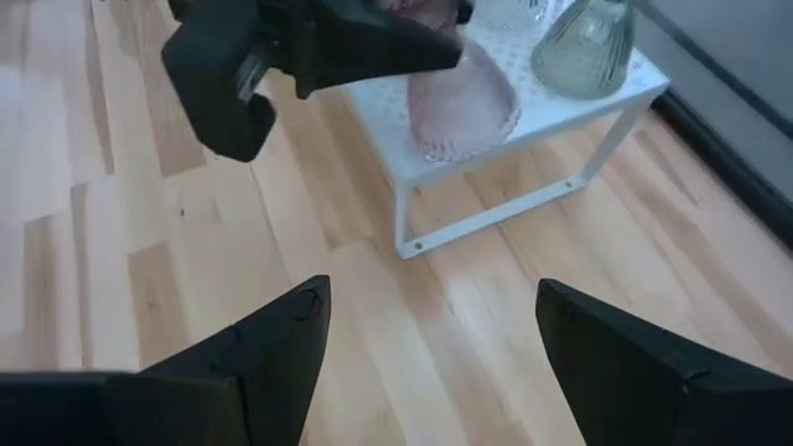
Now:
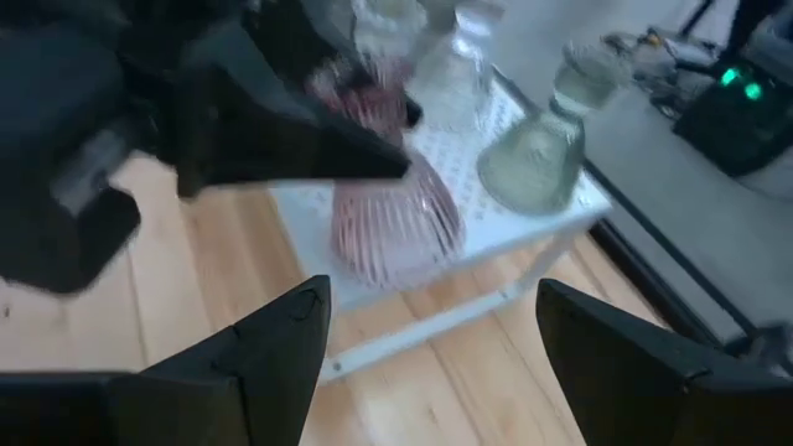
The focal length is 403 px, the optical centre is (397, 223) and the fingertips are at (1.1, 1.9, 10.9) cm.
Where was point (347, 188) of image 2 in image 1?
[417, 84]
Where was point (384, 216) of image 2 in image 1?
[447, 101]
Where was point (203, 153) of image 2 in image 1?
[310, 61]
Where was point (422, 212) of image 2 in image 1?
[478, 95]
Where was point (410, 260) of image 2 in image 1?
[471, 136]
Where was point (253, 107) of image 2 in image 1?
[337, 18]
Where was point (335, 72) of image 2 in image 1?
out of view
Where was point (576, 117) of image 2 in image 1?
out of view
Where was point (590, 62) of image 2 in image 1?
out of view
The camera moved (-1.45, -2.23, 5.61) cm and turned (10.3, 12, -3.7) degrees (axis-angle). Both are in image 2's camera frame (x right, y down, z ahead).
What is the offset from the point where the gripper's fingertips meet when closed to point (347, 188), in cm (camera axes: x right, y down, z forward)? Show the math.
Match in image 1: (417, 84)
Lens distortion: small, but the point shifts too little to triangulate reliably
Estimated depth ≈ 18.0 cm
Right of the camera = (x - centre x) · depth / focal length = (347 - 397) · 18.0 / 403 = -2.2 cm
Down from the camera = (y - centre y) · depth / focal length = (188 - 223) · 18.0 / 403 = -1.6 cm
Offset = (right, down, depth) - fingertips = (-2.2, -1.6, 18.0) - (1.1, 1.9, 10.9) = (-3.3, -3.5, 7.1) cm
Between the fingers? no
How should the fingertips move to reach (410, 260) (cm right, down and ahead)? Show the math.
Match in image 1: (471, 136)
Lens distortion: small
Corrected for the turn = (471, 136) rotated by (-10.3, -12, 3.7) degrees = (388, 213)
Parallax in y = 213 - 260 = -47 px
Pixels from centre = 213 - 223 = -10 px
Depth = (focal length · move down - pixels from centre · move ahead) / parallax = (403 · (-2.23) - (-10) · 5.61) / (-47) = (-898.69 - (-56.1)) / (-47) = -842.59 / (-47) = 17.9 cm
Right of the camera = (x - centre x) · depth / focal length = (410 - 397) · 17.9 / 403 = 0.6 cm
Down from the camera = (y - centre y) · depth / focal length = (260 - 223) · 17.9 / 403 = 1.6 cm
Offset = (right, down, depth) - fingertips = (0.6, 1.6, 17.9) - (1.1, 1.9, 10.9) = (-0.5, -0.3, 7.0) cm
Between the fingers? no
